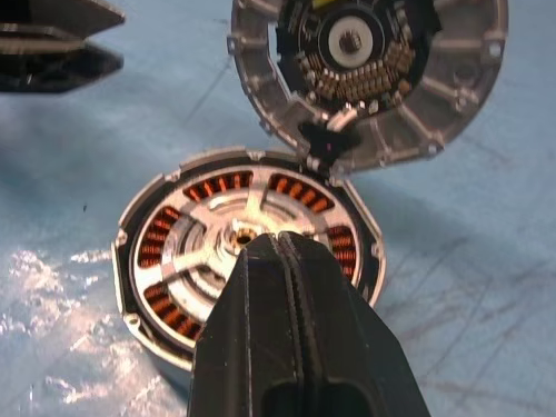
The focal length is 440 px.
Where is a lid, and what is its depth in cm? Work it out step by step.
Location: (368, 35)
Endpoints: (229, 52), (503, 52)
Span in the image = 503 - 229 = 274 px
Physical span ~ 9.1 cm
Depth = focal length * physical span / span in the image = 440 * 9.1 / 274 = 14.6 cm
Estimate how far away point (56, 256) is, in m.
0.199
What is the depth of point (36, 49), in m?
0.194
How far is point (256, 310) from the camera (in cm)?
7.1
